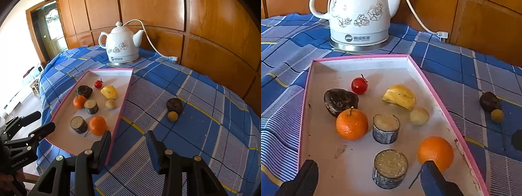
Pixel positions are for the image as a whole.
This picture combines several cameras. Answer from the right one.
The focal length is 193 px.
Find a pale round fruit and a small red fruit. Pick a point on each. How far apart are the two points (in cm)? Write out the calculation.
Pale round fruit: at (420, 115), depth: about 24.8 cm
Small red fruit: at (359, 85), depth: about 29.5 cm
Offset in the image plane: about 9.4 cm
Depth offset = 29.5 - 24.8 = 4.7 cm
Total distance = sqrt(offset in the image plane^2 + depth offset^2) = sqrt(9.4^2 + 4.7^2) = 10.5 cm
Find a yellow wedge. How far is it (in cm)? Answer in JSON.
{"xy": [399, 97], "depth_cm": 26.8}
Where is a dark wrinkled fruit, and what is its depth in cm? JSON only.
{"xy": [340, 100], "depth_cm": 25.2}
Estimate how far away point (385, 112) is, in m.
0.279
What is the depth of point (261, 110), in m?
0.275
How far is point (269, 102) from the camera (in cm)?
29.2
